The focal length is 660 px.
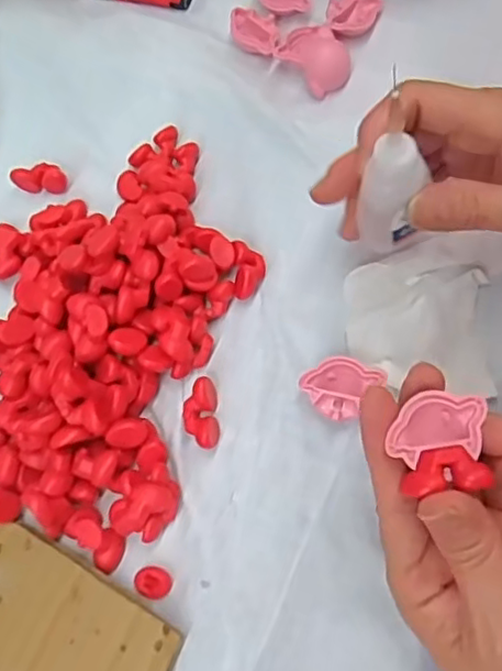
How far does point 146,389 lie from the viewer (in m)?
0.324

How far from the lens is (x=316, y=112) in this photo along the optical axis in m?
0.354

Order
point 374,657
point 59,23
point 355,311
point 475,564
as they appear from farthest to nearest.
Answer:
1. point 59,23
2. point 355,311
3. point 374,657
4. point 475,564

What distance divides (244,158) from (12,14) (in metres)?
0.185

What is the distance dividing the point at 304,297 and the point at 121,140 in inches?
5.63

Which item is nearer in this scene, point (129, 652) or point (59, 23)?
point (129, 652)

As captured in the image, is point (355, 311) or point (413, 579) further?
point (355, 311)

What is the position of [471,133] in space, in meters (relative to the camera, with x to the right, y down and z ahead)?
(0.090, -0.082, 0.256)

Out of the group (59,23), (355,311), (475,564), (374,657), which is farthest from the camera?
(59,23)

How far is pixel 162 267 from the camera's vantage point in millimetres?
319

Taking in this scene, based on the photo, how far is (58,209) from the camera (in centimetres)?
35.6

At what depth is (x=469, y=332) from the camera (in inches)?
12.43

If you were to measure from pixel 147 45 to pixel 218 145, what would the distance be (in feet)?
0.269

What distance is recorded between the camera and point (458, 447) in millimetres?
239

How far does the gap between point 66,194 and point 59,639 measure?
0.704ft

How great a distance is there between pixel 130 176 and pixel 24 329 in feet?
0.321

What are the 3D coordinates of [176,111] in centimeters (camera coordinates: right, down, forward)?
(-4.3, -12.9, 36.7)

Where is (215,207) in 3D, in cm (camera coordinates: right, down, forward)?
(-1.9, -7.1, 35.6)

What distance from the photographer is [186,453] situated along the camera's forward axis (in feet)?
1.070

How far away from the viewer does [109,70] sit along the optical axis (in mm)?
380

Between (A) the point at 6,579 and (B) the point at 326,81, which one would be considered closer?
(A) the point at 6,579

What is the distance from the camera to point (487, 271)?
12.58 inches

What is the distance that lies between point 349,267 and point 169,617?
0.572 ft
